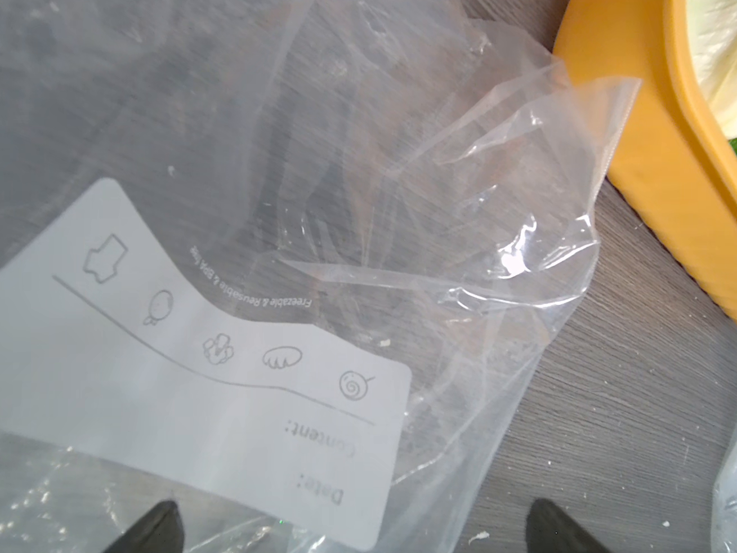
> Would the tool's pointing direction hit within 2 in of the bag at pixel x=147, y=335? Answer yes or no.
No
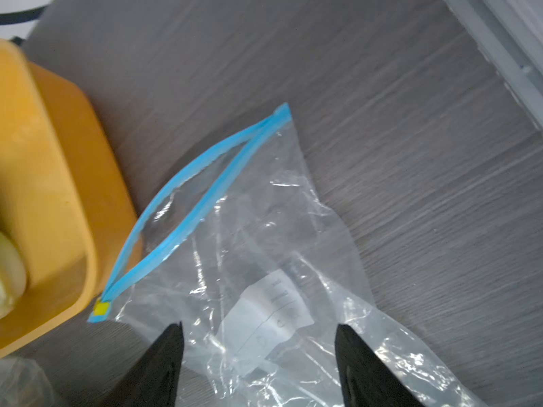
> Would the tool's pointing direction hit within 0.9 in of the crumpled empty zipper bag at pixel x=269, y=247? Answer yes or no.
No
